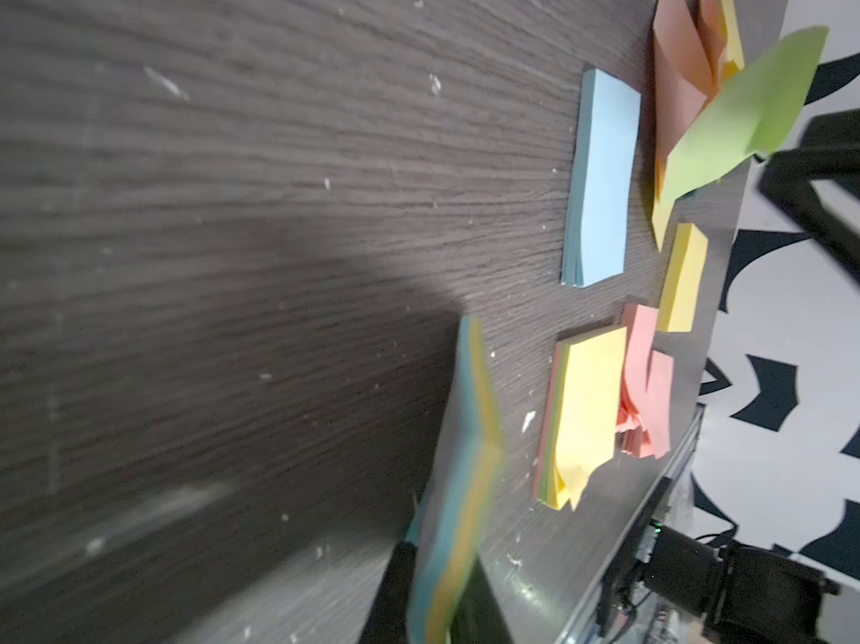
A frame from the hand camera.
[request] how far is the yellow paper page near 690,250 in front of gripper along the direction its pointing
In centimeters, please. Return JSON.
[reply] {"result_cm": 24.0}
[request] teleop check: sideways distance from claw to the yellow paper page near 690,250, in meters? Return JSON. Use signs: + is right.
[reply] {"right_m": 0.199}
